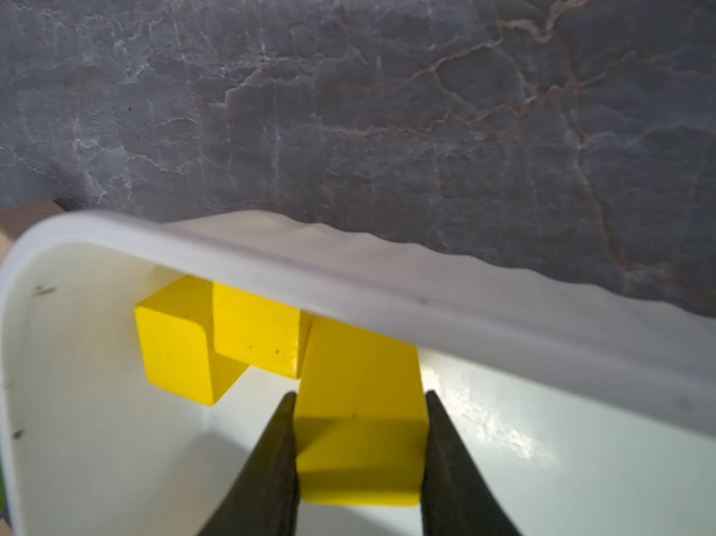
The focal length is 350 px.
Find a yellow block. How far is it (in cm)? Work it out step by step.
Location: (360, 412)
Endpoints: (295, 408), (427, 422)
Size in pixels = √((427 - 295)² + (422 - 408)²) = 133 px
True size ≈ 2.9 cm
Distance = focal length × true size / size in pixels = 350 × 2.9 / 133 = 7.6 cm
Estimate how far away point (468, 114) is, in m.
0.102
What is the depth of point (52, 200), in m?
0.177
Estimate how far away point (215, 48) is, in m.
0.127
